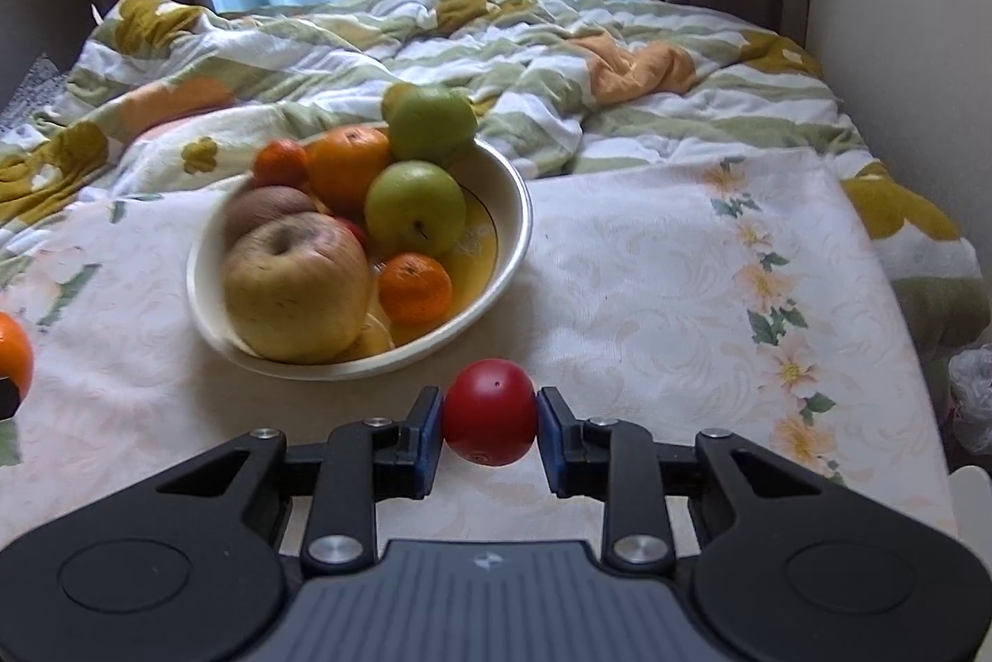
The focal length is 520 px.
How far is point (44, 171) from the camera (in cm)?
72.7
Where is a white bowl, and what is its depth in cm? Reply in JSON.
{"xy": [484, 173], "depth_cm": 31.0}
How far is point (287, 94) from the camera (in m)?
0.82
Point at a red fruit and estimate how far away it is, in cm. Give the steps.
Location: (488, 424)
Endpoints: (489, 359), (489, 465)
Size in the image = 465 - 359 = 106 px
Physical size ≈ 2.7 cm
Distance = focal length · physical size / size in the image = 520 · 2.7 / 106 = 13.2 cm
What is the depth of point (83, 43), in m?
1.13
